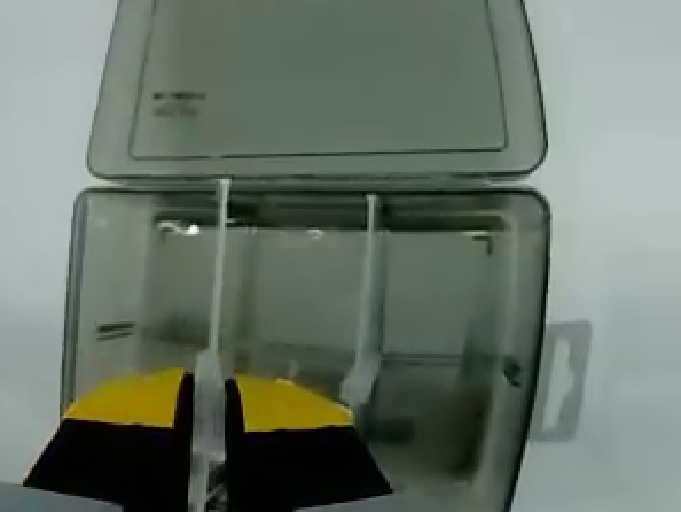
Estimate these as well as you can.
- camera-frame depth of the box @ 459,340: 18.0 cm.
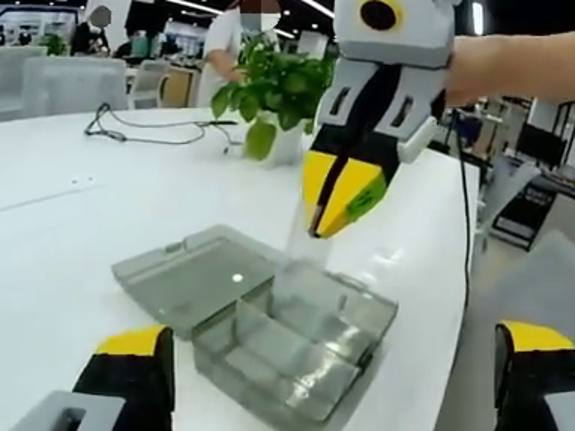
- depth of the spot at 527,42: 19.4 cm.
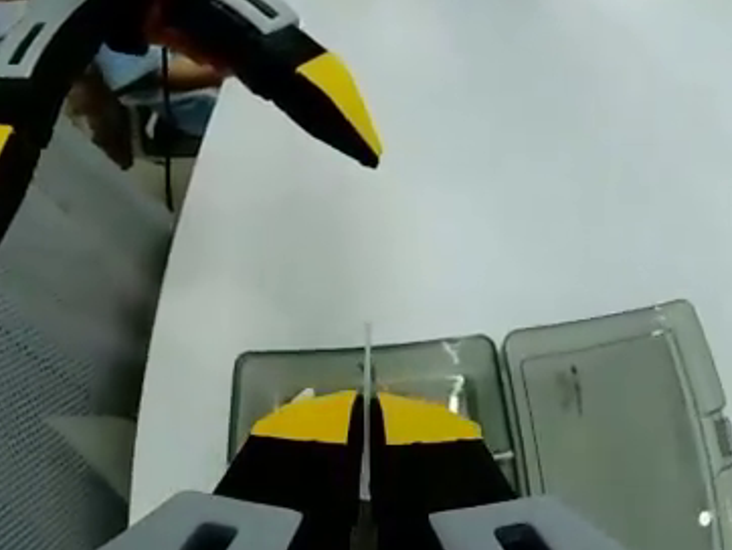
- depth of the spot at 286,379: 19.2 cm.
